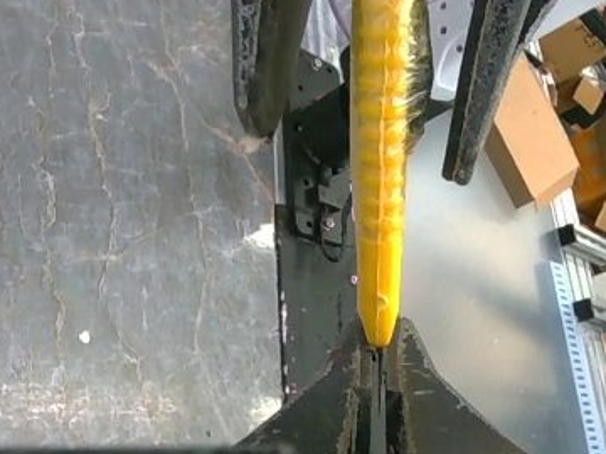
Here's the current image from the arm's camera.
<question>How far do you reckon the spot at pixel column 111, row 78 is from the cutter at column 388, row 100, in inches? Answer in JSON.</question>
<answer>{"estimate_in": 17.0}</answer>
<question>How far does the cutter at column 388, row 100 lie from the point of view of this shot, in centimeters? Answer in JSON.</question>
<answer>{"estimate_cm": 10.7}</answer>
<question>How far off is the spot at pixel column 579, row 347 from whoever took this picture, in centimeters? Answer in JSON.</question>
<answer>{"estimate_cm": 83.3}</answer>
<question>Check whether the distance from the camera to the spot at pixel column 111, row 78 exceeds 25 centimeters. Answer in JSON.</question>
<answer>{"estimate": true}</answer>
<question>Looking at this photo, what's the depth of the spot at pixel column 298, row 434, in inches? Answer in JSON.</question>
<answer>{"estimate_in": 3.3}</answer>
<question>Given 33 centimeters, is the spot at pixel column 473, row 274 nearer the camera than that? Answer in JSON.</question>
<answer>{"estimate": false}</answer>
